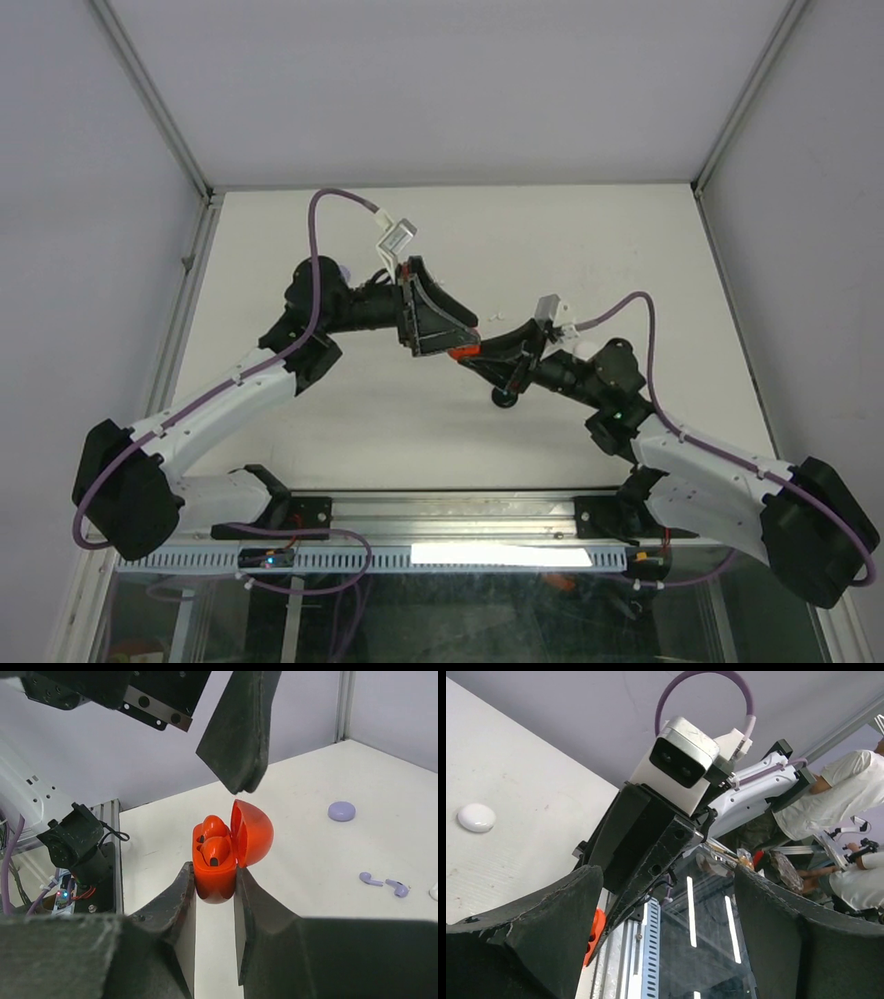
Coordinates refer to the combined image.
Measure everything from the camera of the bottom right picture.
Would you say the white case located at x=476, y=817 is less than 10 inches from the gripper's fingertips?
No
